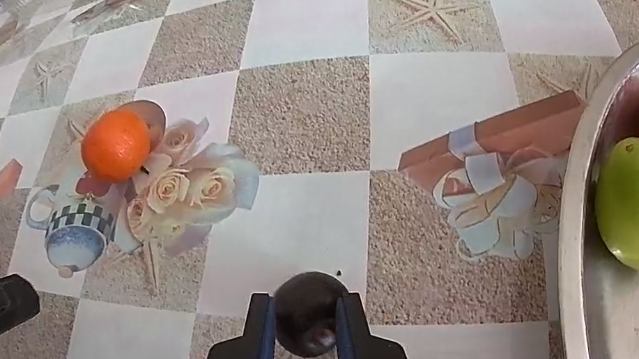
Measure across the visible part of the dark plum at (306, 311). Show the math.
True size ~ 2.8 cm
Opposite edges: (297, 355), (315, 272)
Size in the image = sqrt((315 - 297)**2 + (355 - 272)**2) = 85 px
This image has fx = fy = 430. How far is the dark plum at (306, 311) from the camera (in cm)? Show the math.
Distance from the camera = focal length * true size / size in the image = 430 * 2.8 / 85 = 14.2 cm
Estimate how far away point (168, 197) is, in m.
0.193
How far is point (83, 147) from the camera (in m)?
0.186
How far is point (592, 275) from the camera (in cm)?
11.8
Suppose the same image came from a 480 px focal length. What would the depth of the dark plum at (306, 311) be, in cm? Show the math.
Distance from the camera = focal length * true size / size in the image = 480 * 2.8 / 85 = 15.8 cm
